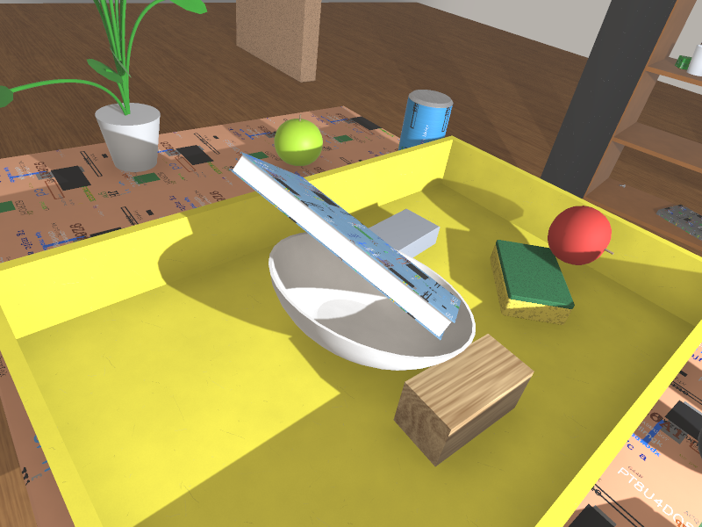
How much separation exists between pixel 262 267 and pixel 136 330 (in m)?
0.147

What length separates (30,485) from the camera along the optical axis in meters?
0.326

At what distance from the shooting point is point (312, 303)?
1.484 ft

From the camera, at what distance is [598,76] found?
1.355 metres

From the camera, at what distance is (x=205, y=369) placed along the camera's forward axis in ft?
1.364

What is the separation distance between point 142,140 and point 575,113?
126.6 centimetres

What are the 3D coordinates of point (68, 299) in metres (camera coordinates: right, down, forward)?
(-0.251, 0.032, 0.430)

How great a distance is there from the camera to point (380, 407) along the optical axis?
40.7cm

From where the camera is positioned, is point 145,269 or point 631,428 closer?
point 631,428

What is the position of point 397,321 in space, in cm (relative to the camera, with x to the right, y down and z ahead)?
(4.5, 5.7, 47.4)

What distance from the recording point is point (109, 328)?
43.9 cm

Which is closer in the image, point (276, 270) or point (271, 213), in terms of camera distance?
point (276, 270)

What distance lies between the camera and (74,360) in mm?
406

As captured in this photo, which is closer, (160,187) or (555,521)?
(555,521)

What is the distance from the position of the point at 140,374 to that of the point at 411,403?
0.736 feet

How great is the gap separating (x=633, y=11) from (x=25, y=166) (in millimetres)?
1405

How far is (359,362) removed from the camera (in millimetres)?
367
